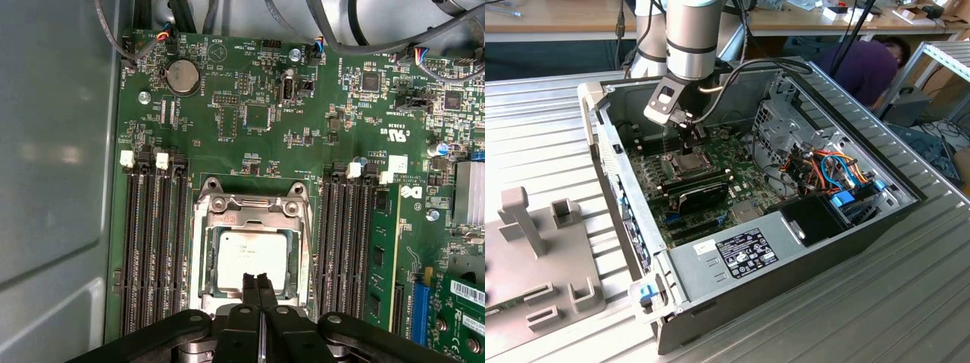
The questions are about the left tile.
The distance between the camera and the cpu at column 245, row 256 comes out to 18.9 cm.
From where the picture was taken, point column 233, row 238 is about 18.8 cm away.
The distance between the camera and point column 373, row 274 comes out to 18.9 cm.
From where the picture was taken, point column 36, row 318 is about 12.2 cm away.
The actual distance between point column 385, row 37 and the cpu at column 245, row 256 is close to 18.4 cm.
